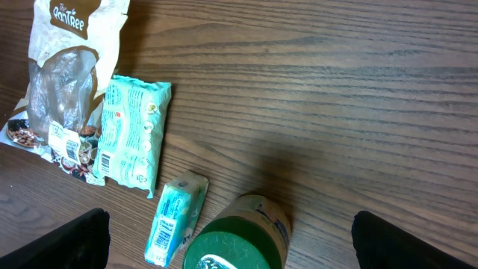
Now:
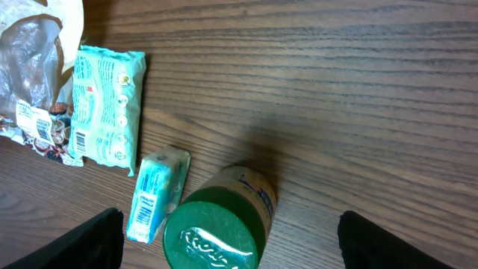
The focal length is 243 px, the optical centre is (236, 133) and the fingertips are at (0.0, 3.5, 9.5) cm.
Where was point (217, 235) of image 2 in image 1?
[236, 265]
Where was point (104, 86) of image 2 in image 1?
[132, 112]
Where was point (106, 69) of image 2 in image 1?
[135, 98]
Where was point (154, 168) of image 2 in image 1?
[175, 194]
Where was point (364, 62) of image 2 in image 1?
[380, 101]
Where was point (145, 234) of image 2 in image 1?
[162, 257]
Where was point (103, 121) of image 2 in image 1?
[128, 145]
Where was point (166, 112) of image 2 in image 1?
[188, 139]
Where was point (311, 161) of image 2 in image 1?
[326, 194]
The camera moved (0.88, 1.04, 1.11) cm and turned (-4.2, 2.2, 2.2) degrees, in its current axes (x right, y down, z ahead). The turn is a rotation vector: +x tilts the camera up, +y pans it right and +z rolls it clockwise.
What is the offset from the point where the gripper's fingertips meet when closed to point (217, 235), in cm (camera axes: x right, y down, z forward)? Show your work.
Same point in image 1: (236, 265)
Lens distortion: small
With the camera's turn undone = (236, 265) rotated by (4.2, -2.2, -2.2) degrees = (231, 243)
Disparity in x = 231 - 217 = 14 px
Pixels from centre = 231 - 236 = -5 px
Depth = (focal length * move right - pixels from centre * move ahead) / disparity = (243 * 0.88 - (-5) * 1.11) / 14 = (213.84 - (-5.55)) / 14 = 219.39 / 14 = 15.7 cm
Right of the camera = (x - centre x) * depth / focal length = (217 - 236) * 15.7 / 243 = -1.2 cm
Down from the camera = (y - centre y) * depth / focal length = (235 - 133) * 15.7 / 243 = 6.6 cm
Offset = (right, down, depth) - fingertips = (-1.2, 6.6, 15.7) - (0.0, 3.5, 9.5) = (-1.2, 3.1, 6.2) cm
If I closed now, would that point be between the fingertips? no
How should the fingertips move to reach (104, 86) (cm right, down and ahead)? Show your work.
Same point in image 1: (132, 112)
Lens distortion: small
With the camera's turn undone = (132, 112) rotated by (4.2, -2.2, -2.2) degrees = (119, 98)
Disparity in x = 119 - 104 = 15 px
Pixels from centre = 119 - 236 = -117 px
Depth = (focal length * move right - pixels from centre * move ahead) / disparity = (243 * 0.88 - (-117) * 1.11) / 15 = (213.84 - (-129.87)) / 15 = 343.71 / 15 = 22.9 cm
Right of the camera ~ -12.6 cm
Down from the camera ~ -4.5 cm
Offset = (right, down, depth) - fingertips = (-12.6, -4.5, 22.9) - (0.0, 3.5, 9.5) = (-12.6, -8.0, 13.4) cm
If I closed now, would that point be between the fingertips? no
